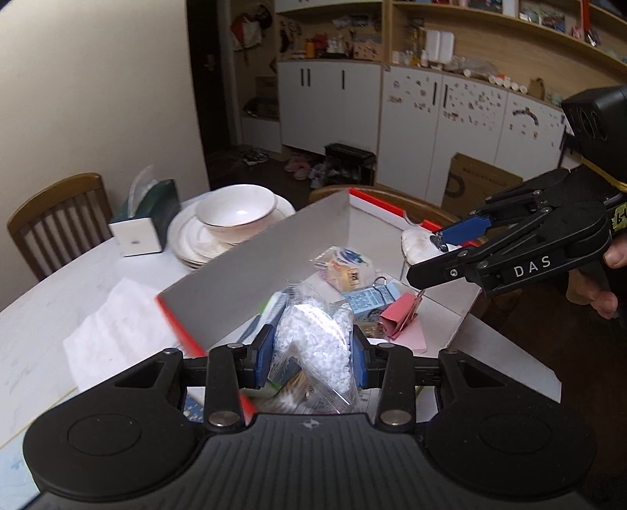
how much farther is the spot at (244,128) compared to the spot at (540,105)
Reply in plain English.

Something like 1.77 m.

Where along the depth axis is the spot at (337,391), counting from the camera? Reply in plain English.

I'd estimate 0.12 m.

does the spot at (301,48) sit closer to the lens than the spot at (472,325) does
True or false?

False

Distance, the spot at (499,122) to the spot at (244,128)? Reply in plain English.

About 2.43 m.

Tell me how far into the scene the spot at (499,122) sits, measured from the camera. Reply in plain English.

The depth is 1.28 m.

How far away does the spot at (404,16) sit from the point where this was shot? Reply in plain English.

Roughly 1.40 m.

